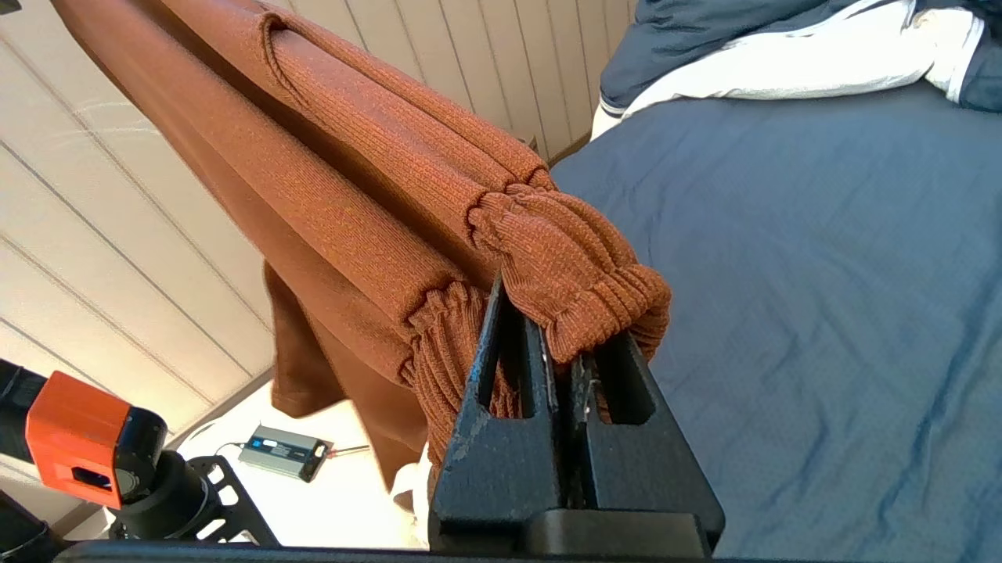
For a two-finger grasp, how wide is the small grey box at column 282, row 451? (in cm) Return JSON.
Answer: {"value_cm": 10.6}
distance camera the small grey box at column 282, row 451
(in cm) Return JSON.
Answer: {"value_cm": 131.5}
